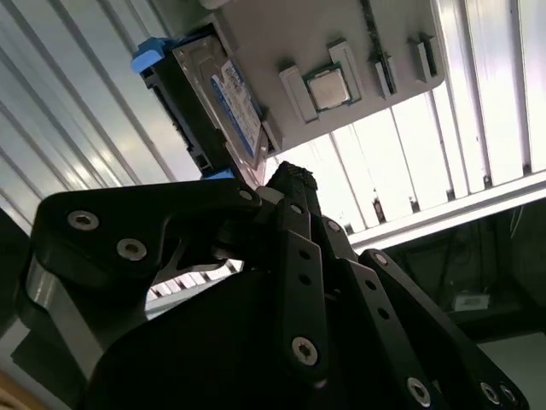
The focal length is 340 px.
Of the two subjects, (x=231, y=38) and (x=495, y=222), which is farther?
(x=495, y=222)

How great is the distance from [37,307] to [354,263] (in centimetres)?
8.6

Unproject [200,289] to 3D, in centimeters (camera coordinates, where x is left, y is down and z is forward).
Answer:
(9.7, 11.9, 46.2)

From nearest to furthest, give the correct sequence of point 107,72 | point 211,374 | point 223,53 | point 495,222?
point 211,374 < point 223,53 < point 107,72 < point 495,222

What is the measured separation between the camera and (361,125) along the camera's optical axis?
13.43 inches

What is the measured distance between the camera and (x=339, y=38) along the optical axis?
0.293 meters

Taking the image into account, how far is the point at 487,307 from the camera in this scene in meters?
1.559

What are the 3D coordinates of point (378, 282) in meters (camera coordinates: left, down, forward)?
(-0.032, 0.024, 0.101)

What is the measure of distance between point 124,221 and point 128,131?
30.7 centimetres

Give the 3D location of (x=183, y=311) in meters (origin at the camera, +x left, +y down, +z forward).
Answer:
(0.019, 0.023, 0.072)

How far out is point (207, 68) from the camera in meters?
0.211

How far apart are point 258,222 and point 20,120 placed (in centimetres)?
36.3

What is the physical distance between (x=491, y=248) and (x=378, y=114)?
1.366m

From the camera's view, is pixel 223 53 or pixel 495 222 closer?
pixel 223 53

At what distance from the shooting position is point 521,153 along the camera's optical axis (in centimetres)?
35.2

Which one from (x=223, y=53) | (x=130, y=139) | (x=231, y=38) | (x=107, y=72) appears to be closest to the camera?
(x=223, y=53)

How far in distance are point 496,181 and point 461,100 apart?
10.8cm

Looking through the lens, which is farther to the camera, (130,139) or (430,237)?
(430,237)

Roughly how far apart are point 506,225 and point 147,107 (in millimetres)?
1471

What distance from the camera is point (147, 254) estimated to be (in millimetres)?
76

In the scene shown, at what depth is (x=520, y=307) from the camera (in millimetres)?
1551

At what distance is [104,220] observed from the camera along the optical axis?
0.257 feet

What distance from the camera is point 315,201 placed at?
144 millimetres
